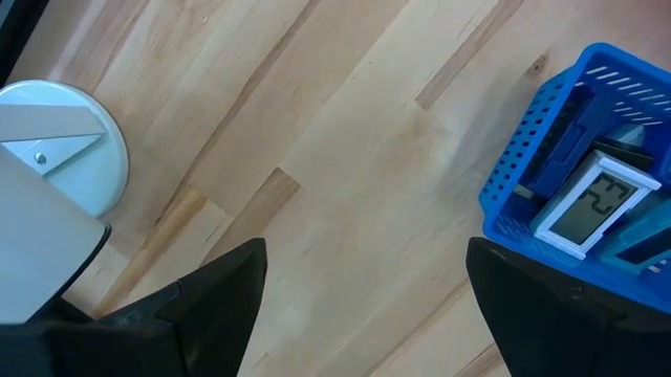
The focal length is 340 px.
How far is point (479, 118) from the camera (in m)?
0.232
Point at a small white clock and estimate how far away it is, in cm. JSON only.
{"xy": [606, 186], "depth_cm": 19.7}
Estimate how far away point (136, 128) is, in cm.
24.4
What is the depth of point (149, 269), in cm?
27.1
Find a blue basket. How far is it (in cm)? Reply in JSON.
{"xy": [606, 66], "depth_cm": 17.5}
